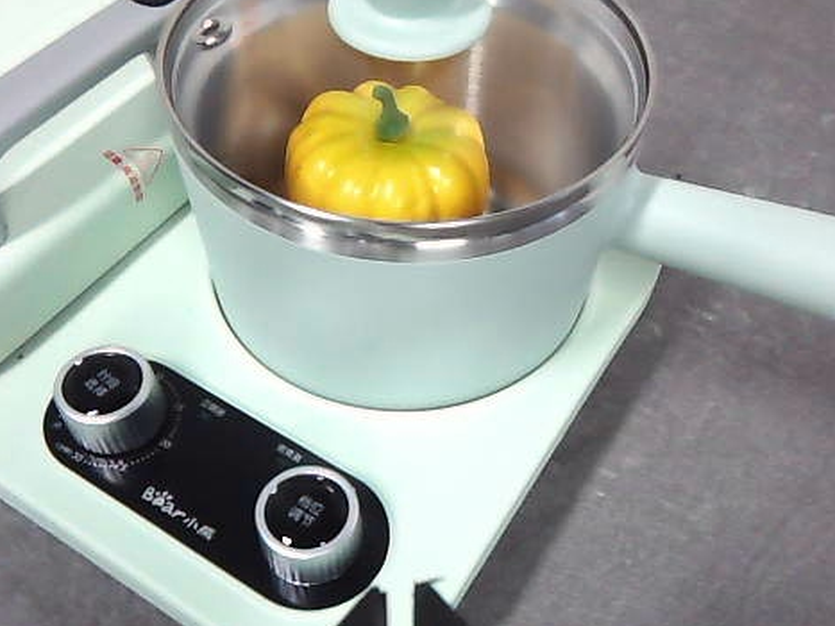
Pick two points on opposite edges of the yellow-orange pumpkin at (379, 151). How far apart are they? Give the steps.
Real span ~ 7.4 cm
Endpoints: (286, 151), (485, 151)
Span in pixels = 485 - 286 = 199 px
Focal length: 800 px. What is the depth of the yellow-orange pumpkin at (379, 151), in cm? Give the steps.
Distance = focal length * real span / span in pixels = 800 * 7.4 / 199 = 29.7 cm
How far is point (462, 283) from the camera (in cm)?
23.8
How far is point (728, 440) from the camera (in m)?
0.36
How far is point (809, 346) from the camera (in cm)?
38.5
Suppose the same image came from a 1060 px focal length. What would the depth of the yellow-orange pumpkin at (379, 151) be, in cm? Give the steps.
Distance = focal length * real span / span in pixels = 1060 * 7.4 / 199 = 39.4 cm
